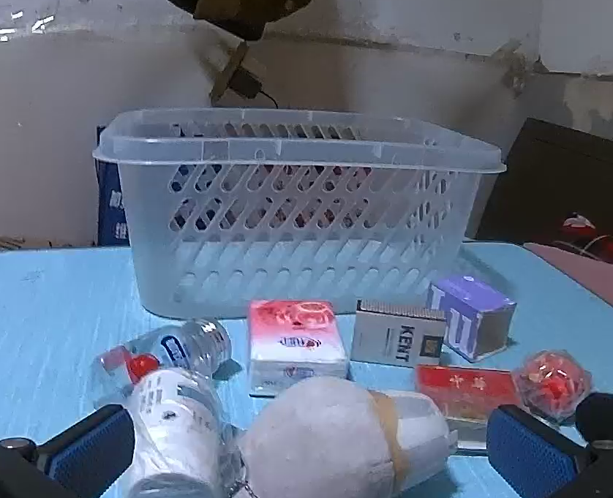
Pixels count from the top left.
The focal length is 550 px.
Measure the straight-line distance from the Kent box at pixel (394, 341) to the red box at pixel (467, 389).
~0.068 m.

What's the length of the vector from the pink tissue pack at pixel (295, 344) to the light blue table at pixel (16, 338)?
~0.195 m.

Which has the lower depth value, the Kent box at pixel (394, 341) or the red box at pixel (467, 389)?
The red box.

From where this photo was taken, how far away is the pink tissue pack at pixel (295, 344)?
~0.304 m.

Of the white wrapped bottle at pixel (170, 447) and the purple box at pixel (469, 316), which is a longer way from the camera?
The purple box.

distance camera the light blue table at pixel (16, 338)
~0.333 m.

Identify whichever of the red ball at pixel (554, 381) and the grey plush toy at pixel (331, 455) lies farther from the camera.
The red ball.

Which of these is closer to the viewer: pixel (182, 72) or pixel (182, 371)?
Pixel (182, 371).

